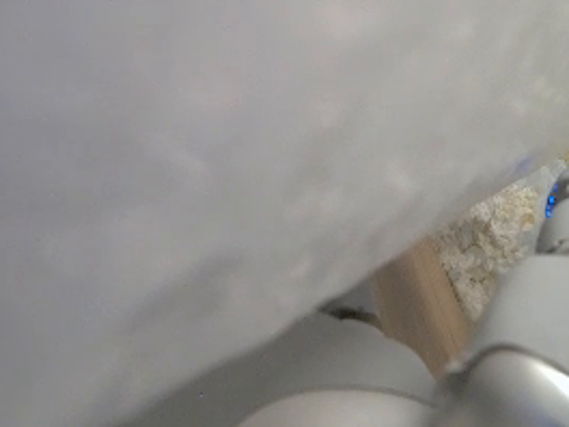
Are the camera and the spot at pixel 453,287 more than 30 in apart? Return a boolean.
False

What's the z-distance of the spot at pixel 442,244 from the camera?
Roughly 48 cm from the viewpoint.

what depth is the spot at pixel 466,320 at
About 45 cm from the camera.

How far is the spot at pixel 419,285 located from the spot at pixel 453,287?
About 7 cm, straight-line.

